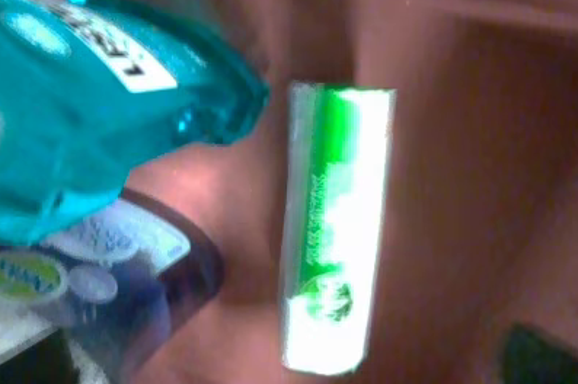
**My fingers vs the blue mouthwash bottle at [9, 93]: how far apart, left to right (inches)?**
To line the gripper up with the blue mouthwash bottle at [9, 93], it needs to move 1.7 in left.

